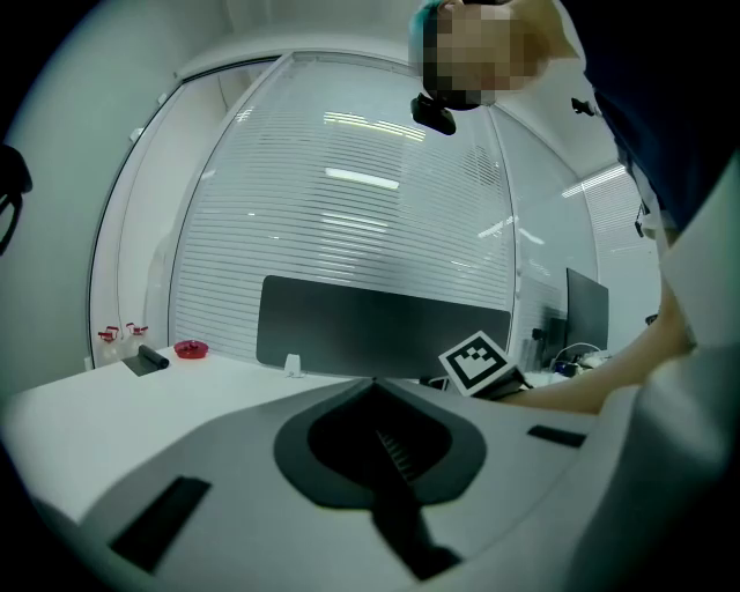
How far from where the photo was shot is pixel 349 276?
482mm

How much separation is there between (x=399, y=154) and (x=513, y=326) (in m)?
0.79

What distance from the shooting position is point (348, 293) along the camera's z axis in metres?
0.44

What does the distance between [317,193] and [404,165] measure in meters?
0.32

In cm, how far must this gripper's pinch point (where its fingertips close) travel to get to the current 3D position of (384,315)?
34.6

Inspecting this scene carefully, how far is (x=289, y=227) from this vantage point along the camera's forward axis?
1.495 ft

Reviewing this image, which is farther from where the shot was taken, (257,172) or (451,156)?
(451,156)

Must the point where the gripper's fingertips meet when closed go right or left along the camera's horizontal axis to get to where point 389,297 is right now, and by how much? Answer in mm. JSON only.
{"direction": "right", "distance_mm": 38}

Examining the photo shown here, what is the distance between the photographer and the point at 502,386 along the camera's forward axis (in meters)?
0.15

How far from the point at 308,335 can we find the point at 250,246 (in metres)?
0.31

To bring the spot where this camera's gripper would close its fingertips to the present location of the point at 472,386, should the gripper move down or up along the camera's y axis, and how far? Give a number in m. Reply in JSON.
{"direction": "down", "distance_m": 0.038}

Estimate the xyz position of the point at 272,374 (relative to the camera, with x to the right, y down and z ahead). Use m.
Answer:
(-0.254, 0.204, 0.387)

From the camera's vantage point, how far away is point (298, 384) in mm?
371

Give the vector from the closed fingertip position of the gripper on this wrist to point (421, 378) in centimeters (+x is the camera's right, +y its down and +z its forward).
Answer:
(13.8, 19.5, 36.3)

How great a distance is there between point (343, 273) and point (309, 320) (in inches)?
6.28

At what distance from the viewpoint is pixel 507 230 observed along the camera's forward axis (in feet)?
1.98

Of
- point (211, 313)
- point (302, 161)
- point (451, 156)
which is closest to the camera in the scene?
point (211, 313)

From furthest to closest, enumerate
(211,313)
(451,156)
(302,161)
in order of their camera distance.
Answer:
(451,156) > (302,161) > (211,313)

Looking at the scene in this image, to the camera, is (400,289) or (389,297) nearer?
(389,297)

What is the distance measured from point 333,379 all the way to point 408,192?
0.62m

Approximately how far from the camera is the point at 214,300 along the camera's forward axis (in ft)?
1.33

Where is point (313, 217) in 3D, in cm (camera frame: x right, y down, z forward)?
(-16.8, -22.3, 46.9)

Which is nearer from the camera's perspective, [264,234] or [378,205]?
[264,234]

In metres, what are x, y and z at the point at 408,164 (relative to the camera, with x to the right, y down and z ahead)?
(0.132, -0.466, 0.533)

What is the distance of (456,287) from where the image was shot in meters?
0.54

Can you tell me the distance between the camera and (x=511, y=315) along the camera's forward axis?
1.898 ft

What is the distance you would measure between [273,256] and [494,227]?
2.611 feet
